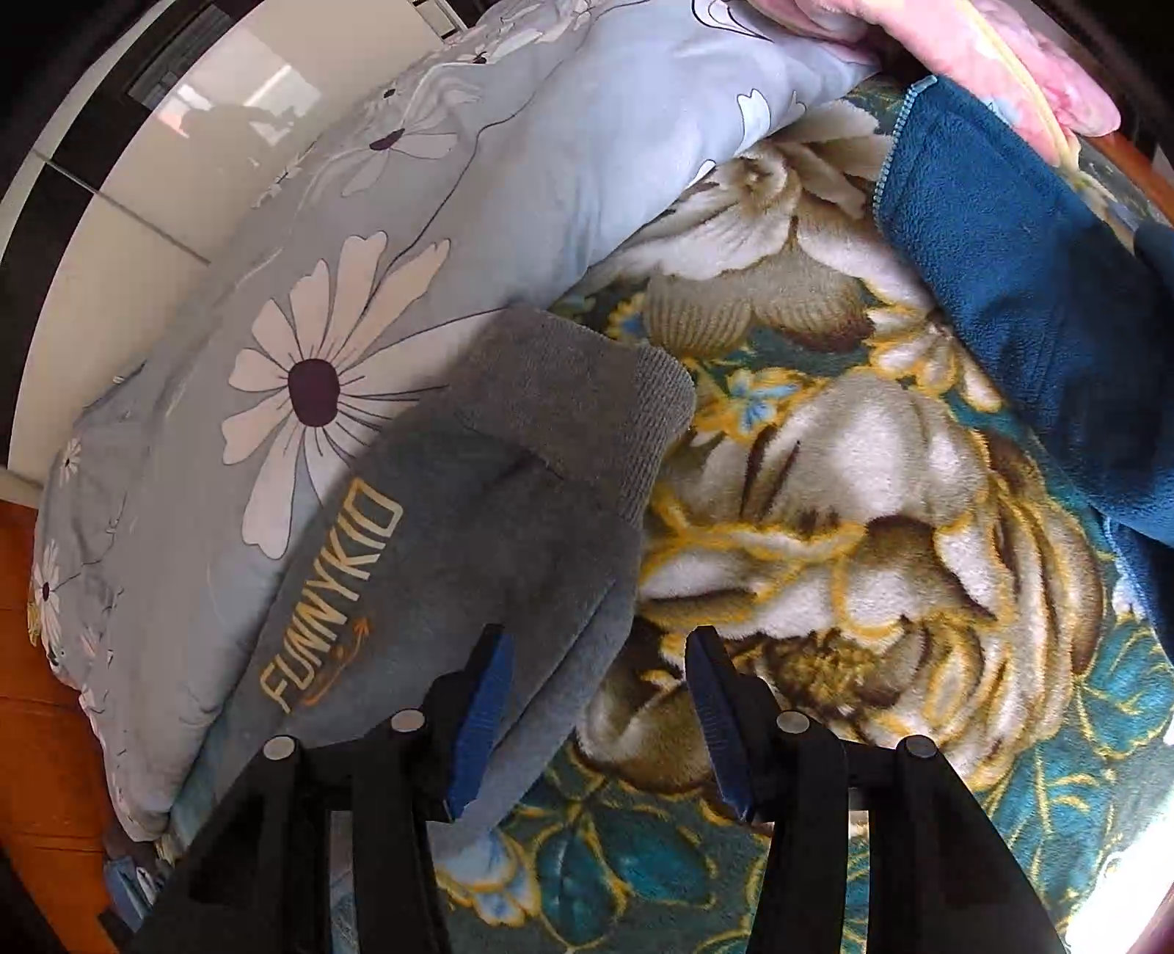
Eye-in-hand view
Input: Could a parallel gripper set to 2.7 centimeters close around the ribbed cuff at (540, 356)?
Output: No
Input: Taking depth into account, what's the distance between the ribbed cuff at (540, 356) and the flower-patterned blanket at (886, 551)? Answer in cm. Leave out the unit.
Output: 14.4
